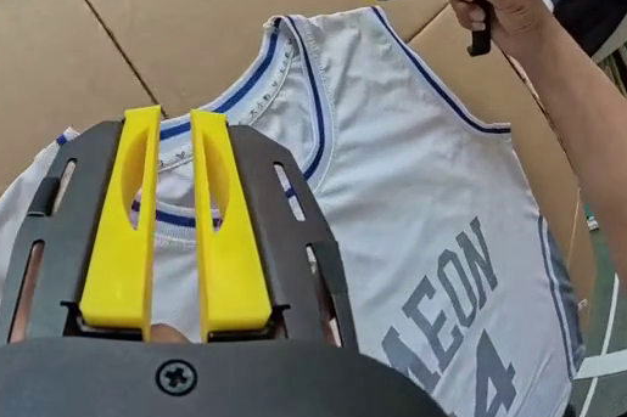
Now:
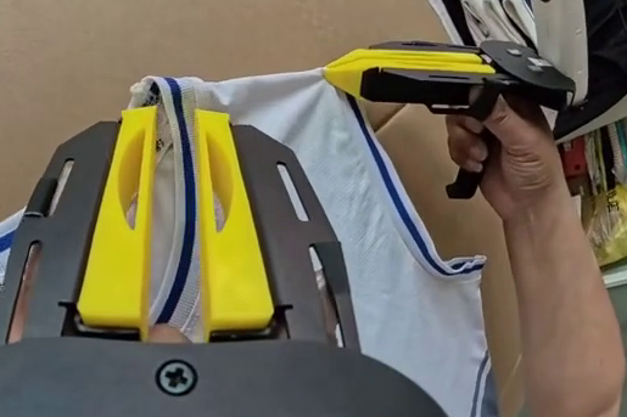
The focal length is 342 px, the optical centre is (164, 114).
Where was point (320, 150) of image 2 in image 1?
[373, 52]
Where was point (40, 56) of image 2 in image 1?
[206, 8]
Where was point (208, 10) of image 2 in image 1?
out of view
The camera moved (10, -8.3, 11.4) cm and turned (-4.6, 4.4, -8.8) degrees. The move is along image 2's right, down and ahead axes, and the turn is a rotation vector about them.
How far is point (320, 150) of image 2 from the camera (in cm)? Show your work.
Same point in image 1: (373, 52)
Lens distortion: too large to triangulate
Estimated depth ≈ 21.7 cm
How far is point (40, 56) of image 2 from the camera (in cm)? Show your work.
Same point in image 1: (206, 8)
Lens distortion: small
Corrected for the turn = (206, 8) rotated by (4.6, -4.4, 8.8) degrees = (199, -16)
Shift in x = 199 − 40 = 159 px
Pixels from centre = 199 − 164 = 35 px
Depth = (focal length × move right − pixels from centre × move ahead) ÷ shift = (342 × 10 − 35 × 11.4) ÷ 159 = (3420 − 399) ÷ 159 = 3021 ÷ 159 = 19.0 cm
